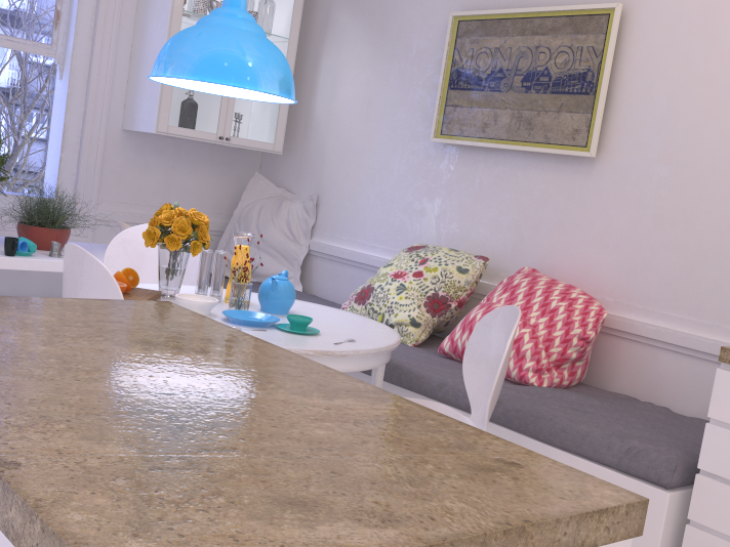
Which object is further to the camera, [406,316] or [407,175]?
[407,175]

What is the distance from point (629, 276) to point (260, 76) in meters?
1.66

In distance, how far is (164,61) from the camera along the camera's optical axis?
129 inches

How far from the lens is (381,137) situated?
484 cm

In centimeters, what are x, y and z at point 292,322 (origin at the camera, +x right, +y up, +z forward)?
(-24, -16, 300)

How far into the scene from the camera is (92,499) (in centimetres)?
80

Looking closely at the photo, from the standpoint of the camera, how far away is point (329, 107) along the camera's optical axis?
5.19 m

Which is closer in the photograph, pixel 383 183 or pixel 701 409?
pixel 701 409

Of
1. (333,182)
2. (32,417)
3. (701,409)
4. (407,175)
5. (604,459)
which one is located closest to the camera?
(32,417)

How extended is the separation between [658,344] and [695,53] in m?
1.13

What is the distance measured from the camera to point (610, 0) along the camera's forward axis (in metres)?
3.80

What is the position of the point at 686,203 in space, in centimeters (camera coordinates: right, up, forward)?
(124, 27, 349)

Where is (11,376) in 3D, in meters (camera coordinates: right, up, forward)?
(-0.45, -0.13, 1.16)

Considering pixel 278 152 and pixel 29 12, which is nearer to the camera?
pixel 29 12

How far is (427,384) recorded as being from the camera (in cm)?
341

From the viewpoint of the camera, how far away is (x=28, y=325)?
148cm

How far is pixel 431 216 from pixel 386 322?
30.2 inches

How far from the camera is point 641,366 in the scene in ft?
11.8

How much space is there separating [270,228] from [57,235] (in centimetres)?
140

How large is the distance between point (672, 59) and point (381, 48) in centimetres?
176

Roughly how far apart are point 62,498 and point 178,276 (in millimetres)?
2537

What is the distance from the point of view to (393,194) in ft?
15.6

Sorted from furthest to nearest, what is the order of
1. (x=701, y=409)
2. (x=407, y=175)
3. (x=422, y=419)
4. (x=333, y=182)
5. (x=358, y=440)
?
(x=333, y=182) → (x=407, y=175) → (x=701, y=409) → (x=422, y=419) → (x=358, y=440)
